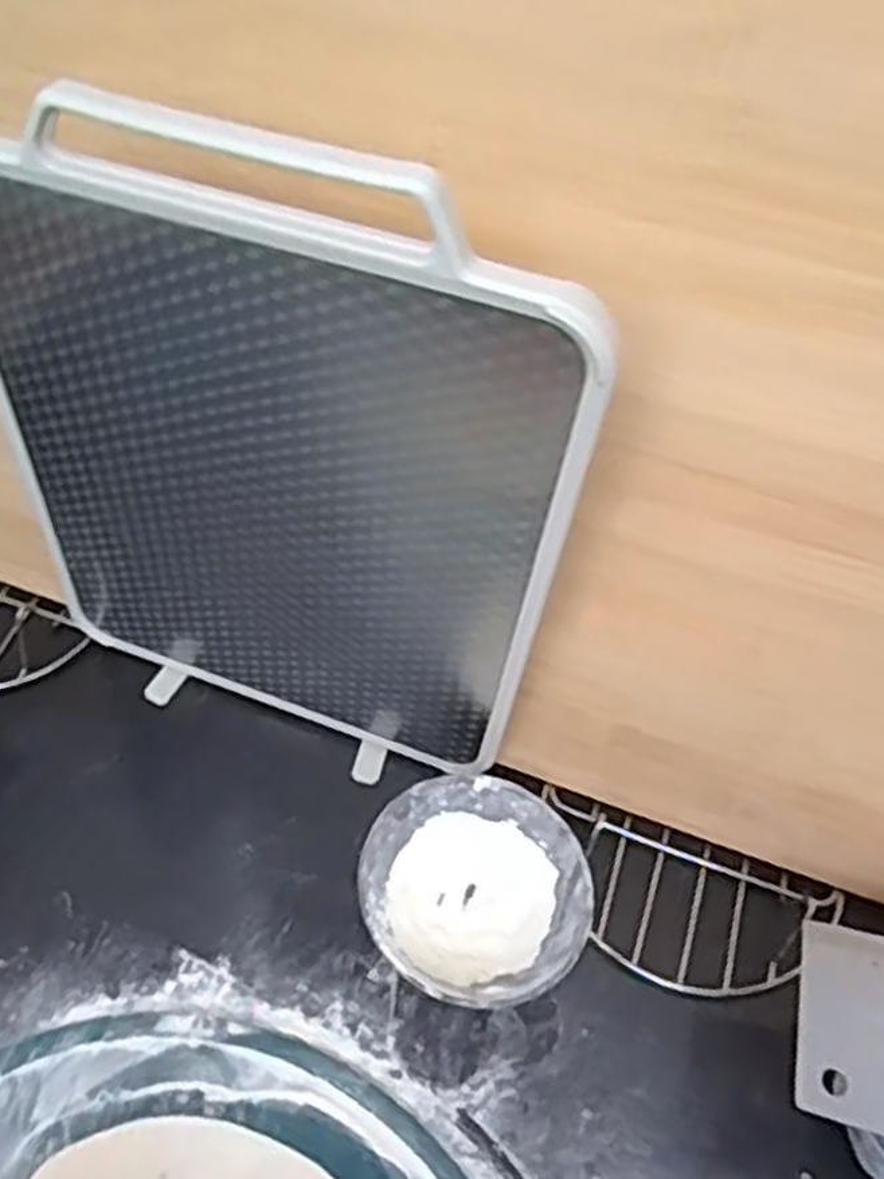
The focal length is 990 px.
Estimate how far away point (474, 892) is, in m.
0.517
